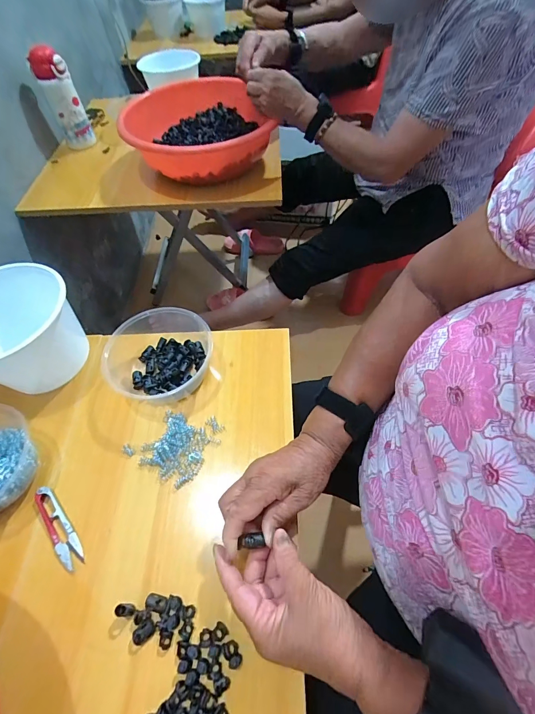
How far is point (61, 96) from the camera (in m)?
0.752
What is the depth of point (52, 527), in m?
0.376
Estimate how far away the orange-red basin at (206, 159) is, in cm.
73.5
